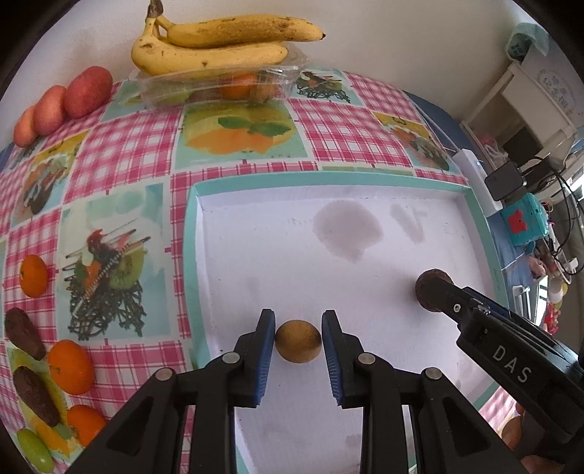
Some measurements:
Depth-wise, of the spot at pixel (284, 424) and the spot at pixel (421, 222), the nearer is the spot at pixel (284, 424).
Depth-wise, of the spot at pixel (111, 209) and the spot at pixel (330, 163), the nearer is the spot at pixel (111, 209).
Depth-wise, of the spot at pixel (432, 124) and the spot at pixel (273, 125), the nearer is the spot at pixel (273, 125).
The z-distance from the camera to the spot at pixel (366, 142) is 21.3 cm.
